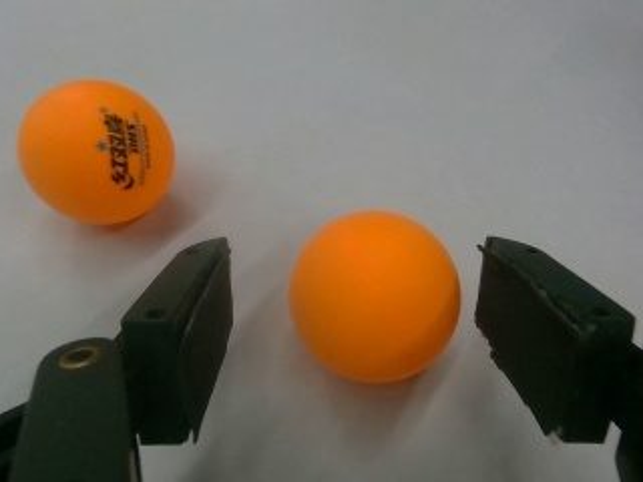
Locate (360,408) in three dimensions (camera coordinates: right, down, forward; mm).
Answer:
(10, 42, 110)

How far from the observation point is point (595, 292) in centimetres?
7.3

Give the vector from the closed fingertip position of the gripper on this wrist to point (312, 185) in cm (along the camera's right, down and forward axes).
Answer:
(-1.1, -2.7, 4.1)

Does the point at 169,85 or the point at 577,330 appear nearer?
the point at 577,330

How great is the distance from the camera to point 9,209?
0.438ft

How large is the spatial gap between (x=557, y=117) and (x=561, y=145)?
0.020m

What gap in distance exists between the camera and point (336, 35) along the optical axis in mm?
217

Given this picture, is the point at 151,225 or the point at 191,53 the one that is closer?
the point at 151,225

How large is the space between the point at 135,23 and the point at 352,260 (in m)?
0.183

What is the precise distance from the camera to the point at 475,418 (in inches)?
4.41

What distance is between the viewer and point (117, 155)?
10.9cm

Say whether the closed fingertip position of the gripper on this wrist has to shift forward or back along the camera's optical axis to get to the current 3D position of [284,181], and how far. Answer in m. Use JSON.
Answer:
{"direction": "forward", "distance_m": 0.040}

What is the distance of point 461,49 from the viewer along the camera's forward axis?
22.2 centimetres

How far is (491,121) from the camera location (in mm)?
188

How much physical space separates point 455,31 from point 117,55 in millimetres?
169

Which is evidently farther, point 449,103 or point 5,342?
point 449,103

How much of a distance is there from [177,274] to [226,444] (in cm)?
4.7

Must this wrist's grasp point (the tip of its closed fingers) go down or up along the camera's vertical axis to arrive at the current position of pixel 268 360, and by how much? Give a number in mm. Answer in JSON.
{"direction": "down", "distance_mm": 24}

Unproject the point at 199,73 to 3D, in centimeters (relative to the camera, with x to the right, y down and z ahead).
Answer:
(-5.2, -7.2, 18.6)

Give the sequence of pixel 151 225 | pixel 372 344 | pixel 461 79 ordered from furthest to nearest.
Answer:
pixel 461 79 → pixel 151 225 → pixel 372 344

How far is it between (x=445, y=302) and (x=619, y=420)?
0.035m

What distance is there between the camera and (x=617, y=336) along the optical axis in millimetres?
65

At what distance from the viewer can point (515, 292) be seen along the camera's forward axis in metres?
0.083

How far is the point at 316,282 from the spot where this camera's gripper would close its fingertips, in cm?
2.3

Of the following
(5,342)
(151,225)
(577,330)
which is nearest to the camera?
(577,330)

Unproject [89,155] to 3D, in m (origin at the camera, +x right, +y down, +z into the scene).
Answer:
(-0.058, -0.021, 0.107)

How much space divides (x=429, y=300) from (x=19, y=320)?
105 mm
